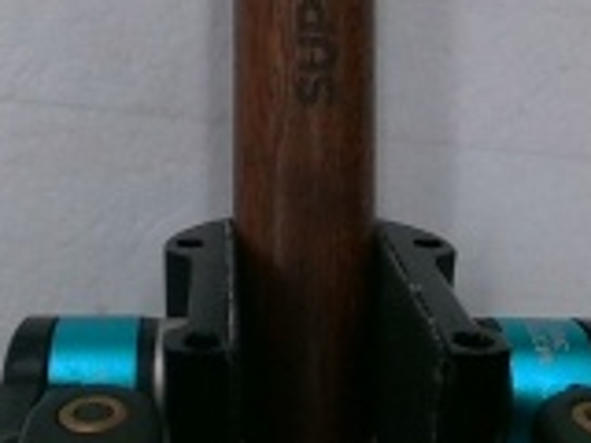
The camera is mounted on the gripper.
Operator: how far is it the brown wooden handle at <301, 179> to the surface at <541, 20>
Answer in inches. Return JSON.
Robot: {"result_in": 2.0}
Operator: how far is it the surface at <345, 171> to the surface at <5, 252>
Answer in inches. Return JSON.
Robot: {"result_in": 2.1}
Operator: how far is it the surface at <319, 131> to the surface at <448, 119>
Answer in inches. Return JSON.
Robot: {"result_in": 1.3}
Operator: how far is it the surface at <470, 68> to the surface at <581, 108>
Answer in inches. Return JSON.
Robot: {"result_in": 0.6}
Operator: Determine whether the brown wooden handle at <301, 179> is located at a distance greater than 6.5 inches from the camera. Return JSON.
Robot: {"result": false}
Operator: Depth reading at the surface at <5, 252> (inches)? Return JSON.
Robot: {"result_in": 4.4}
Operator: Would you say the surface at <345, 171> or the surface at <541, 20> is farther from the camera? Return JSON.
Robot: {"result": "surface at <541, 20>"}
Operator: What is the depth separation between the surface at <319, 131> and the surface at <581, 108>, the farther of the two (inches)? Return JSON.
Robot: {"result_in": 1.1}
